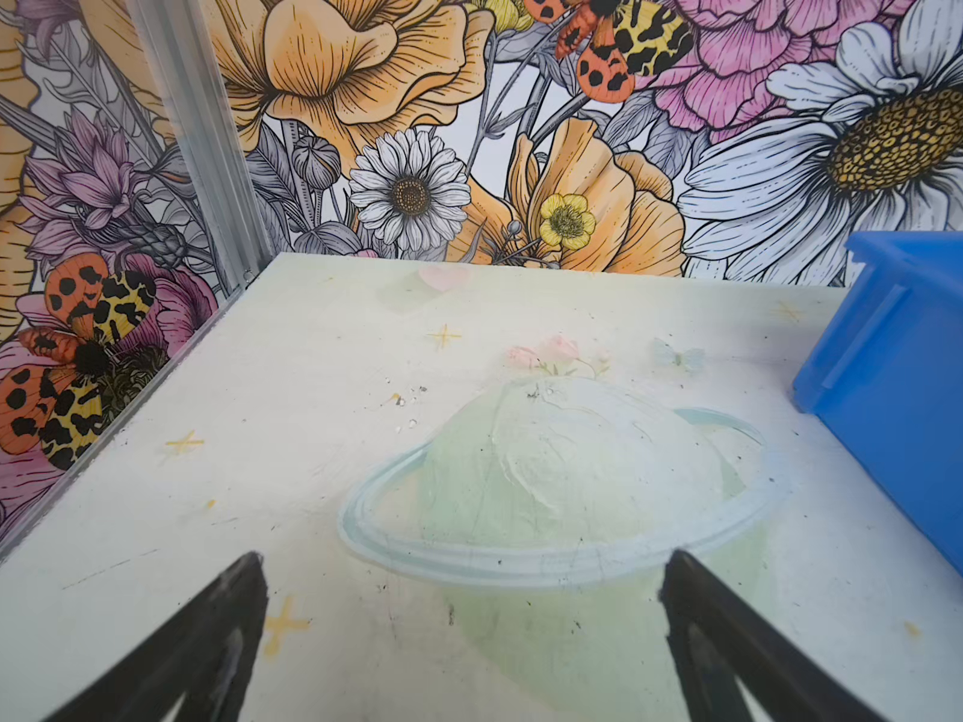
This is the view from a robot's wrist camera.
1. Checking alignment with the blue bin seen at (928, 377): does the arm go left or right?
Right.
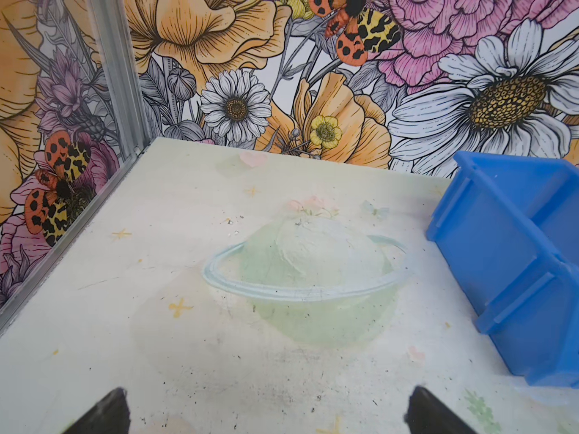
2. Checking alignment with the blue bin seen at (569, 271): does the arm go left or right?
Right.
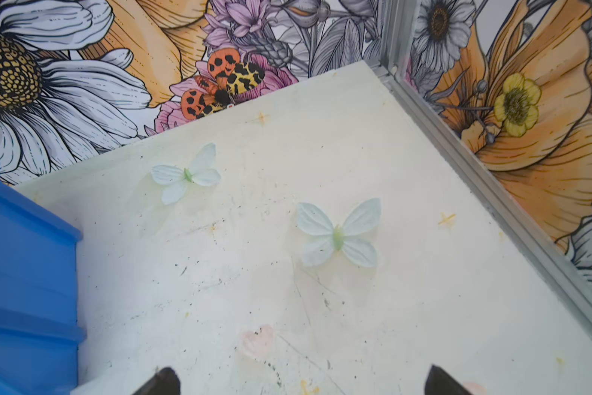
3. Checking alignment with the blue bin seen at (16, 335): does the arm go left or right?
Left.
